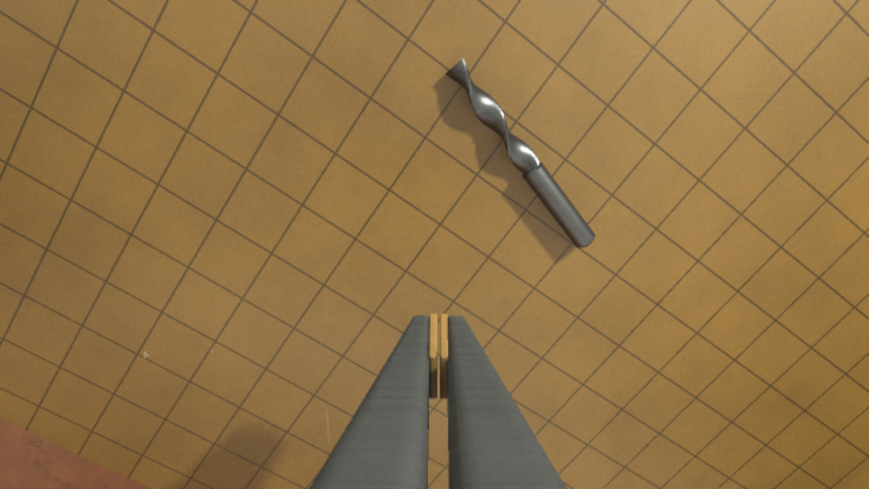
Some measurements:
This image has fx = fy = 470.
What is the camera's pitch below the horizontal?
About 71 degrees.

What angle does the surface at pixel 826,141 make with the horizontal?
About 0 degrees.

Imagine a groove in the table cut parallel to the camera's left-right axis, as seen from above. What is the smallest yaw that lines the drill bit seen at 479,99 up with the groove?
About 51 degrees.

